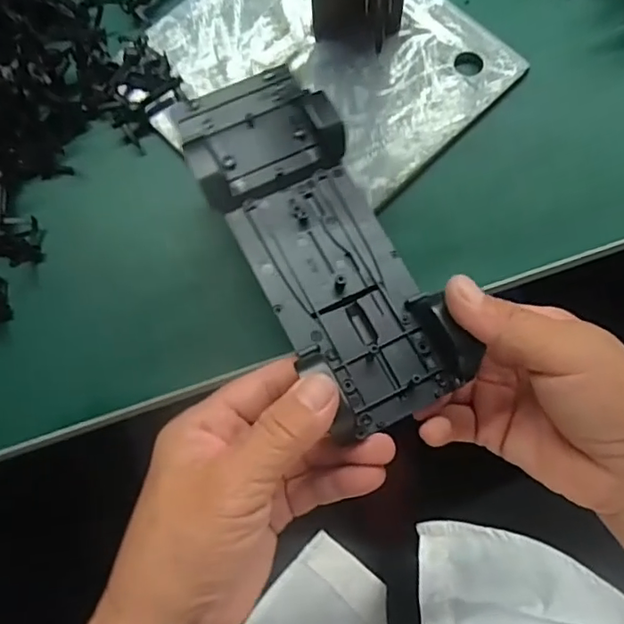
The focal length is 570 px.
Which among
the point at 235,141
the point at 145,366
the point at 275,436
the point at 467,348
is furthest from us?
the point at 145,366

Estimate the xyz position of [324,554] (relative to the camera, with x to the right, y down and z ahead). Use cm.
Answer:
(0.9, 19.1, 44.7)

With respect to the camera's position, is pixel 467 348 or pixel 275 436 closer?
pixel 275 436

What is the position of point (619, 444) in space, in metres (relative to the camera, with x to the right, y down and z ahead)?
(0.125, 0.054, 0.230)

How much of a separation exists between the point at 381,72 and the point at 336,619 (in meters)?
0.383

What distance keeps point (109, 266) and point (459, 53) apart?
0.256 m

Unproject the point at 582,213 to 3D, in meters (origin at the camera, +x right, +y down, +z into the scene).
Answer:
(0.160, -0.058, 0.335)

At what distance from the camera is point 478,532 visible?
0.469m

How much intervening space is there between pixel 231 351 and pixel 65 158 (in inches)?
6.41

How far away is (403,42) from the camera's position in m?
0.363

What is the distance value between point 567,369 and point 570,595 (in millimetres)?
294

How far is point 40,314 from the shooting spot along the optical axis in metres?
0.335

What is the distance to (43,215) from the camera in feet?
1.147

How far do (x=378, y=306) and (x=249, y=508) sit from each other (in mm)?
112

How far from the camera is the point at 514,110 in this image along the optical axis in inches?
14.10

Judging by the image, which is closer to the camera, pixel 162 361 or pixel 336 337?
pixel 336 337

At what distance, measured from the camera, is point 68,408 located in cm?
32.2

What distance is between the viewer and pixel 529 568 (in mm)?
444

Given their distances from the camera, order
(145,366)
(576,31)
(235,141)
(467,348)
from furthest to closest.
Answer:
(576,31) → (145,366) → (235,141) → (467,348)

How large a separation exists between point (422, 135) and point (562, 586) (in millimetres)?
353

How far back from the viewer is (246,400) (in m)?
0.250

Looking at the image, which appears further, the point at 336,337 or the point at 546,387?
the point at 336,337

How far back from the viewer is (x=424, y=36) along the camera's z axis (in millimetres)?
362
